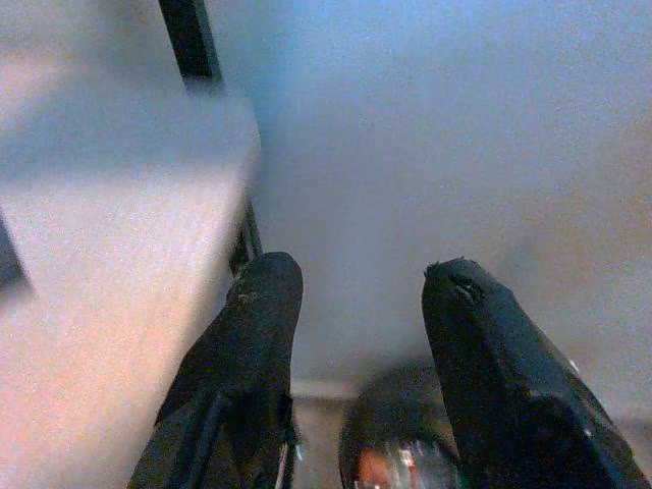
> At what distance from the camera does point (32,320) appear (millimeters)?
Roughly 126 millimeters from the viewpoint.
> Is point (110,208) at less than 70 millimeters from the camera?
No.
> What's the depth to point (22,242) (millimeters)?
148 millimeters from the camera.
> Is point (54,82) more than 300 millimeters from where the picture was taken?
No.
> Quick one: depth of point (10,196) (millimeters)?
That's 166 millimeters.
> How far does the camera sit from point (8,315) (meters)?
0.127 meters, roughly.
